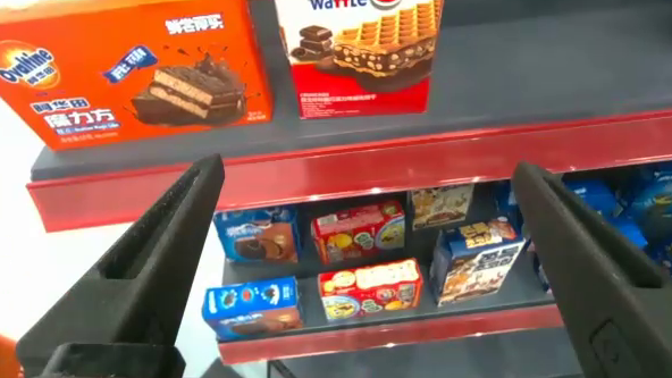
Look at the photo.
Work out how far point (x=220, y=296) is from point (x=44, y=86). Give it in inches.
About 14 inches
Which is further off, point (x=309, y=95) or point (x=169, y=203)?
Point (x=309, y=95)
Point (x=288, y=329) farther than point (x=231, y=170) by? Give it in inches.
About 11 inches
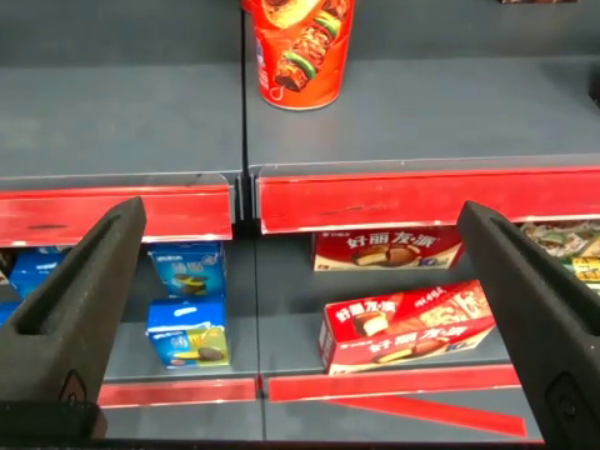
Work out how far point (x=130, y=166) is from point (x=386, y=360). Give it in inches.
About 17 inches
